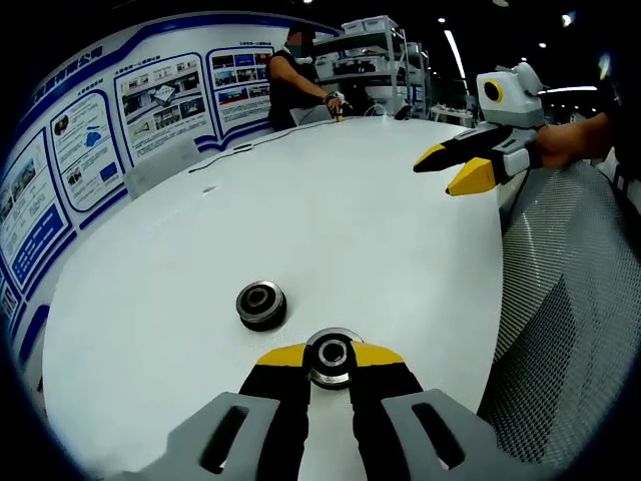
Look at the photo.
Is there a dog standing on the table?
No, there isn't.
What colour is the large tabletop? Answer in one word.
White
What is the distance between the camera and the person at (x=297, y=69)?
Around 1.158 m
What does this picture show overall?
A gripper with yellow-tipped fingers holds a small round metal part over a table, with a similar part nearby, another hand-held gripper at the right and a person working in the background.
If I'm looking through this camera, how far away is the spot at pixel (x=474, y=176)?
Around 0.139 m
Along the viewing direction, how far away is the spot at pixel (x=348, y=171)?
Around 0.420 m
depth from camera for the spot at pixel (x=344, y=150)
Around 0.570 m
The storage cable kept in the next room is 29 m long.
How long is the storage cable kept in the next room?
The storage cable is 29 m long.
